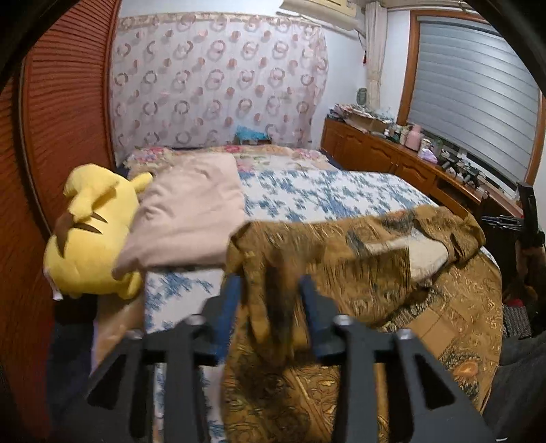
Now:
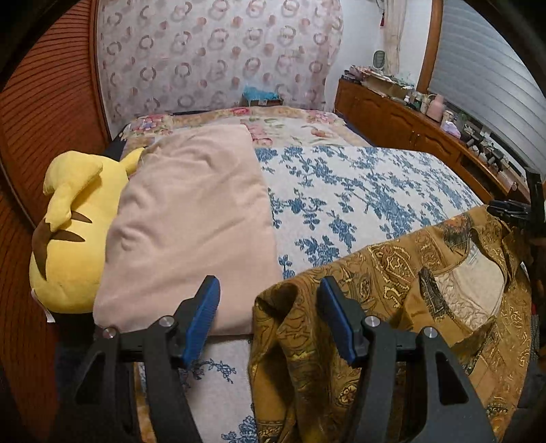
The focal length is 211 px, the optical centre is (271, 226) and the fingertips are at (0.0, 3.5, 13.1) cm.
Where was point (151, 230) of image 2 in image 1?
[166, 208]
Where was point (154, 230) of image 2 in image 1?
[168, 208]
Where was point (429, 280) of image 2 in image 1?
[354, 238]
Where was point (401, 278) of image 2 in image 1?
[332, 240]
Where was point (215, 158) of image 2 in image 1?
[210, 172]
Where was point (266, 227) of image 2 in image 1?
[239, 209]
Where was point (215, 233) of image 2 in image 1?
[208, 211]
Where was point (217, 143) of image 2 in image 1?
[212, 164]
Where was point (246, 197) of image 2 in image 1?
[229, 195]
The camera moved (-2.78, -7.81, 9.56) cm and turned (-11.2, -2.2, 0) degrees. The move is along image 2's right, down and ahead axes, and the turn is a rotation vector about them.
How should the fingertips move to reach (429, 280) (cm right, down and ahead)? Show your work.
Same point in image 1: (354, 238)
Lens distortion: too large to triangulate
Depth by eye ≈ 14.5 cm
Right of the camera ≈ 14.2 cm
Down from the camera ≈ 4.9 cm
From the fingertips = (right, down, depth) − fingertips = (14.2, 4.9, 14.5) − (0.0, 3.5, 13.1) = (14.2, 1.4, 1.4) cm
Is that point where the fingertips would close? no
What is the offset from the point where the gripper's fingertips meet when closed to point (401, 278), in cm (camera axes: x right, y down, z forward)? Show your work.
Same point in image 1: (332, 240)
Lens distortion: too large to triangulate
Depth by eye ≈ 15.8 cm
Right of the camera ≈ 11.7 cm
Down from the camera ≈ 4.6 cm
From the fingertips = (right, down, depth) − fingertips = (11.7, 4.6, 15.8) − (0.0, 3.5, 13.1) = (11.7, 1.1, 2.7) cm
Is that point where the fingertips would close? no
